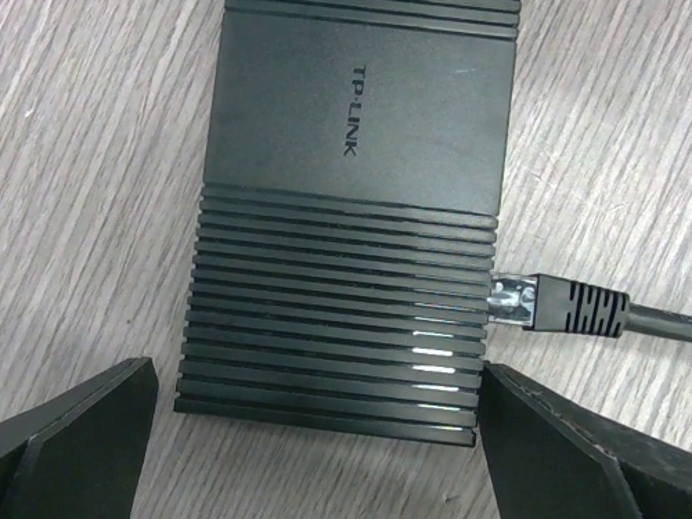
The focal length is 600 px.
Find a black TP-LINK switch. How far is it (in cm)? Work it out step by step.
Location: (356, 169)
Edges: (204, 176), (498, 207)
Span in the image = √((498 - 204)² + (207 - 176)²) = 296 px
Real span ≈ 6.3 cm
Distance from the camera = focal length × real span / span in the image = 600 × 6.3 / 296 = 12.8 cm
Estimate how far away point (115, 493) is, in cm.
12.3
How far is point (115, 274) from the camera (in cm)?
15.6
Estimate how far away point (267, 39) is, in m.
0.13
